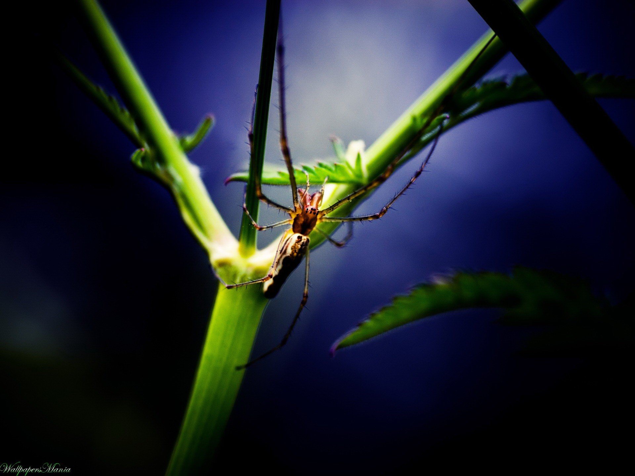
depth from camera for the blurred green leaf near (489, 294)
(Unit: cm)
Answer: ~3 cm
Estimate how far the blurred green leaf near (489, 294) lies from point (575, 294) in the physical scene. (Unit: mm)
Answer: ~6 mm
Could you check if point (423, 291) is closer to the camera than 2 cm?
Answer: no
